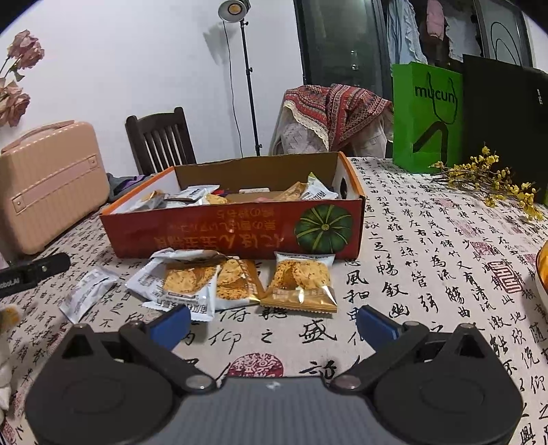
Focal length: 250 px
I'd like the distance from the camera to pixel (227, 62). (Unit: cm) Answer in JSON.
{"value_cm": 153}
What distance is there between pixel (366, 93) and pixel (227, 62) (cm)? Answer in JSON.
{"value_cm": 116}
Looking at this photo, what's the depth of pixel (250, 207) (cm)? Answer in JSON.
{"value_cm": 25}
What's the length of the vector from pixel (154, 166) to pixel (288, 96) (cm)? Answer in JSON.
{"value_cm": 71}
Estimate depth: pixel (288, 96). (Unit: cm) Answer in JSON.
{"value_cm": 109}
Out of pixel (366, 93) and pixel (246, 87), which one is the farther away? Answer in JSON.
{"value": "pixel (246, 87)"}
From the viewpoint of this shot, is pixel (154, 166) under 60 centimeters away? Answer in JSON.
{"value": false}
